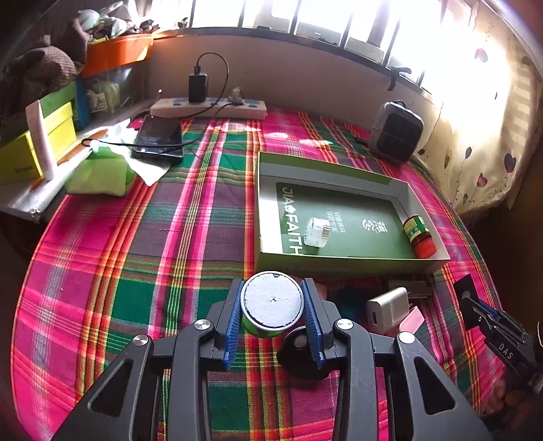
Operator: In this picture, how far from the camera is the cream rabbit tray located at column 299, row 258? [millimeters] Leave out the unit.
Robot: Can't see any cream rabbit tray
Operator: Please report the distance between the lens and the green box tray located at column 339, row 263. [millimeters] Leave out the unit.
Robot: 165
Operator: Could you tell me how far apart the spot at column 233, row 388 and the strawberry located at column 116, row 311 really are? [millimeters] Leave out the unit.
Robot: Can't see any strawberry
